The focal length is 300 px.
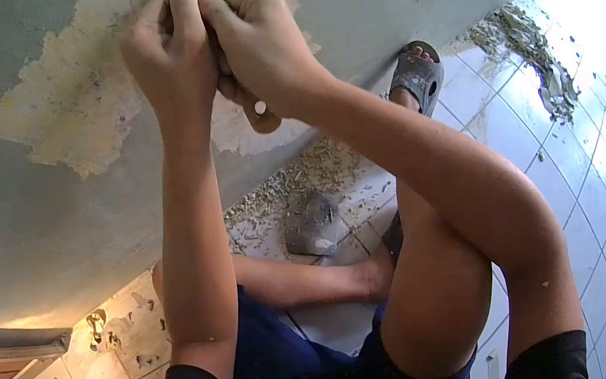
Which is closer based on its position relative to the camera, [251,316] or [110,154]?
[110,154]

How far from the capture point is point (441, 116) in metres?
0.732

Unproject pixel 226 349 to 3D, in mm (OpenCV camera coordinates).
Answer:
(-83, 185, 301)

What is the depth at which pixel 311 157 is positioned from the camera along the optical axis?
2.275ft

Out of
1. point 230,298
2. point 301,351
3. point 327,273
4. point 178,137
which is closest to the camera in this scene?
point 178,137

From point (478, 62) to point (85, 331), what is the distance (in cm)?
139.9

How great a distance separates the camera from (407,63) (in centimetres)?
59.7

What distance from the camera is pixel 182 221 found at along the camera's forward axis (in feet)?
0.811

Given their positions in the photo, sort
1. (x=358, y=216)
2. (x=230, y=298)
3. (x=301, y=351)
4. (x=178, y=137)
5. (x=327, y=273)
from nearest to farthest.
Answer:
1. (x=178, y=137)
2. (x=230, y=298)
3. (x=301, y=351)
4. (x=327, y=273)
5. (x=358, y=216)

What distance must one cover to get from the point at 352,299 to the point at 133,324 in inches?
20.10

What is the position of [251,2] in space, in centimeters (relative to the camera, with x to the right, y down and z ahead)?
(-3.4, -14.5, 19.6)

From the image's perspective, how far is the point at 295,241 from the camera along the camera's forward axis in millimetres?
623

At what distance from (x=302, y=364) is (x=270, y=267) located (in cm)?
19.3

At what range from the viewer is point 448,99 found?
0.746 metres

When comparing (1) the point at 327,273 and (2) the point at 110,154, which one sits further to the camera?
(1) the point at 327,273

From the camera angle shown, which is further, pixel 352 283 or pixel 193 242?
pixel 352 283

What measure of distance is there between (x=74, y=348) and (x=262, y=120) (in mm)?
817

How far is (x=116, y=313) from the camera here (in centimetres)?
58.2

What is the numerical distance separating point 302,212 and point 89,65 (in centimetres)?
50.3

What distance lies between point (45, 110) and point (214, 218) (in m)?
0.198

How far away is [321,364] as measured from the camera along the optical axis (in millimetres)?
475

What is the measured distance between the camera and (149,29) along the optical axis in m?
0.179

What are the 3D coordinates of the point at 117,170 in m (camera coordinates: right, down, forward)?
(-0.238, -0.026, 0.333)
